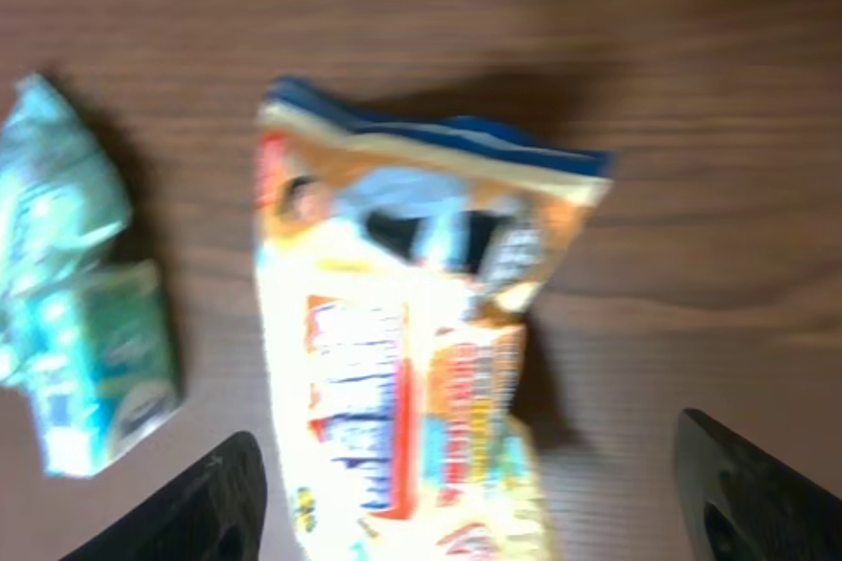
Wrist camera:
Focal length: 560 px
> What is the true length of the teal packet at (102, 389), not its size in pixels?
Looks like 7.5cm.
> Tell me which of the snack packet at (420, 213) and the teal packet at (102, 389) sits nearer to the lens.
I'd say the snack packet.
